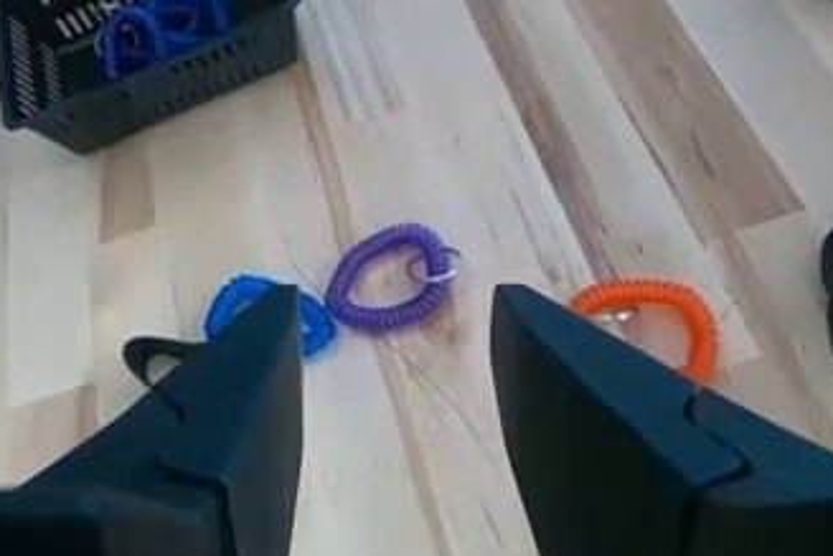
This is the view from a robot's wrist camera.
Question: Could you estimate how far the orange coil at pixel <618, 295> is from the fingertips of the gripper?
Answer: About 24.0 centimeters

